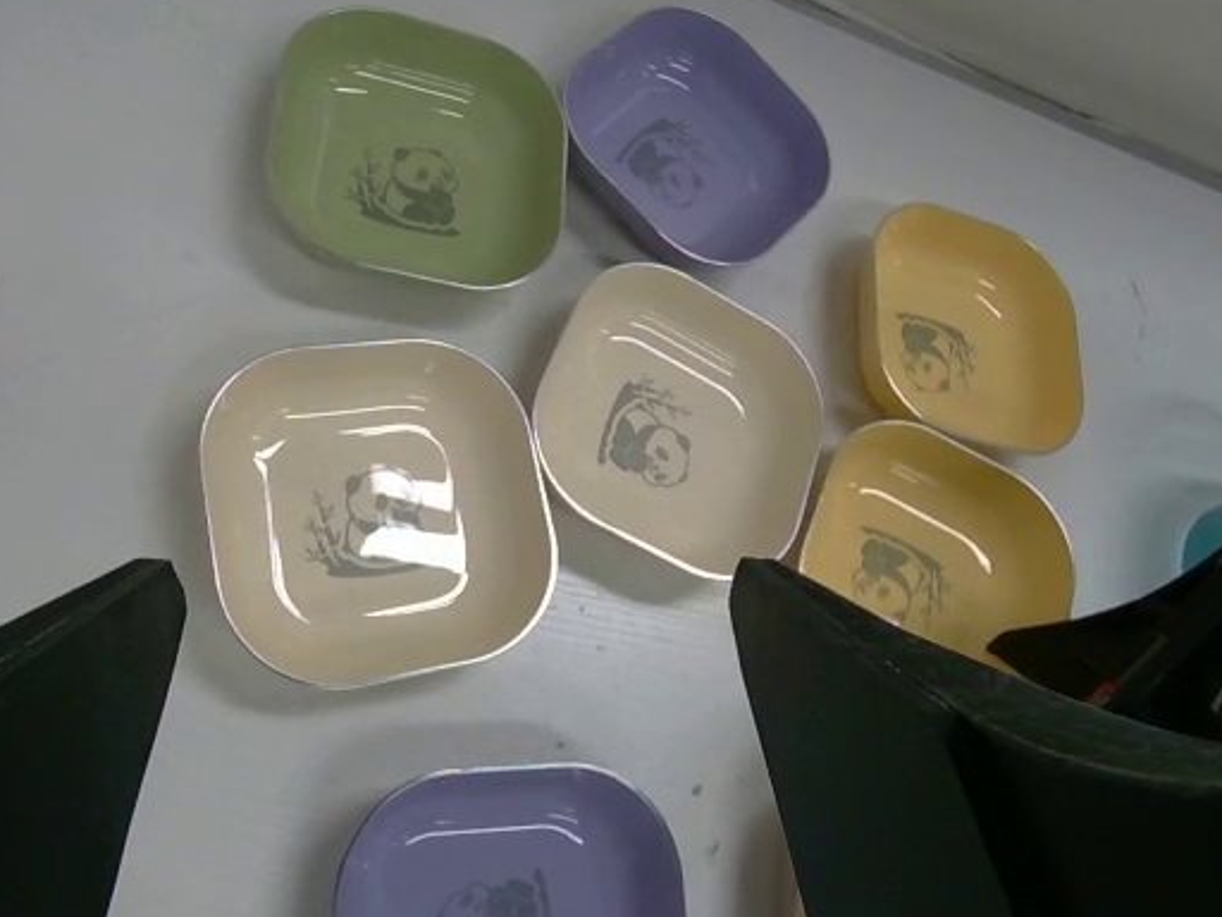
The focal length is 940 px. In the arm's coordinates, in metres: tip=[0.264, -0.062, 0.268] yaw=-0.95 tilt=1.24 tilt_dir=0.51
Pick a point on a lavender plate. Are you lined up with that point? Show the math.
Lavender plate: at (511, 899)
Where the gripper would land if it went straight down: (286, 714)
Gap right in the image: about 0.096 m
Gap up in the image: about -0.074 m
Image right, in the arm's axes = (cos(yaw), sin(yaw)) = (cos(-0.95), sin(-0.95)) = (0.582, -0.813)
Image up, in the arm's axes = (-sin(yaw), cos(yaw)) = (0.813, 0.582)
Move = gap right * image right + gap up * image up = 0.096 * (0.582, -0.813) + (-0.074) * (0.813, 0.582) = (-0.004, -0.121) m
Target = tip + move = (0.264, -0.062) + (-0.004, -0.121) = (0.260, -0.183) m
Distance to move = sqrt((-0.004)^2 + (-0.121)^2) = 0.121 m
Lined up (within 0.02 m)? 0.121 >= 0.02, so no
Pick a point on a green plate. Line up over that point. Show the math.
Green plate: at (416, 134)
Where the gripper would land if it went straight down: (286, 714)
Gap right in the image: about 0.045 m
Gap up in the image: about 0.289 m
Image right, in the arm's axes = (cos(yaw), sin(yaw)) = (cos(-0.95), sin(-0.95)) = (0.582, -0.813)
Image up, in the arm's axes = (-sin(yaw), cos(yaw)) = (0.813, 0.582)
Move = gap right * image right + gap up * image up = 0.045 * (0.582, -0.813) + 0.289 * (0.813, 0.582) = (0.261, 0.132) m
Target = tip + move = (0.264, -0.062) + (0.261, 0.132) = (0.525, 0.070) m
Distance to move = sqrt(0.261^2 + 0.132^2) = 0.292 m
Already lined up (within 0.02 m)? 0.292 >= 0.02, so no
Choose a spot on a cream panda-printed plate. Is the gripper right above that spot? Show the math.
Cream panda-printed plate: at (383, 545)
Where the gripper would land if it went straight down: (286, 714)
Gap right in the image: about 0.037 m
Gap up in the image: about 0.073 m
Image right, in the arm's axes = (cos(yaw), sin(yaw)) = (cos(-0.95), sin(-0.95)) = (0.582, -0.813)
Image up, in the arm's axes = (-sin(yaw), cos(yaw)) = (0.813, 0.582)
Move = gap right * image right + gap up * image up = 0.037 * (0.582, -0.813) + 0.073 * (0.813, 0.582) = (0.081, 0.012) m
Target = tip + move = (0.264, -0.062) + (0.081, 0.012) = (0.345, -0.050) m
Distance to move = sqrt(0.081^2 + 0.012^2) = 0.082 m
Lined up (within 0.02 m)? 0.082 >= 0.02, so no
